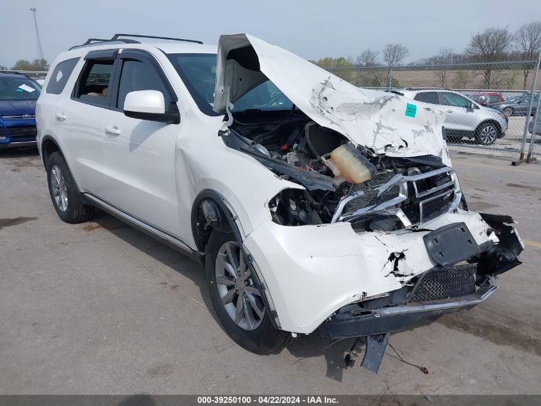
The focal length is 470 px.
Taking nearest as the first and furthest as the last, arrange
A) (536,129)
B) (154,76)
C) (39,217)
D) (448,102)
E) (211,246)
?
(211,246), (154,76), (39,217), (536,129), (448,102)

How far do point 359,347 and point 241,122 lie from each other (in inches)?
73.9

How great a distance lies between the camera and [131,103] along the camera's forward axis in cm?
349

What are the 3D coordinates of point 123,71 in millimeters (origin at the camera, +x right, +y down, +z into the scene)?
(-1368, -1222, 4411)

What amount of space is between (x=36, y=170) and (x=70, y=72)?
4.51 metres

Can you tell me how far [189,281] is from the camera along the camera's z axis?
4.20m

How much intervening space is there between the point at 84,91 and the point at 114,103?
0.94 metres

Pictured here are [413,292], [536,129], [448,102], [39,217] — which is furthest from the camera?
[448,102]

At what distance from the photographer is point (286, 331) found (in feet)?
8.75

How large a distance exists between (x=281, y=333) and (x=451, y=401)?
1046 mm

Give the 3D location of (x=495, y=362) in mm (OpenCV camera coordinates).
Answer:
(1461, 1038, 3083)

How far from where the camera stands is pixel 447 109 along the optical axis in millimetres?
12965

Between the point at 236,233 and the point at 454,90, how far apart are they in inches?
528

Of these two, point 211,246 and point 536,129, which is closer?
point 211,246

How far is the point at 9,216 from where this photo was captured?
20.0ft

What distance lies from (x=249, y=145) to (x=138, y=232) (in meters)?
2.68

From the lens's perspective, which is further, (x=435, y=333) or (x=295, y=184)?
(x=435, y=333)

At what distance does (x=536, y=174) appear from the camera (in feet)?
28.8

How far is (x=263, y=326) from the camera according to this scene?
2.91 meters

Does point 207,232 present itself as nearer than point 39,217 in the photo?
Yes

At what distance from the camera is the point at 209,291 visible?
342cm

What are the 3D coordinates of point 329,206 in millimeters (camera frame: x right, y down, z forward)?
(362, 23, 2898)

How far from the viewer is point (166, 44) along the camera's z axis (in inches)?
170
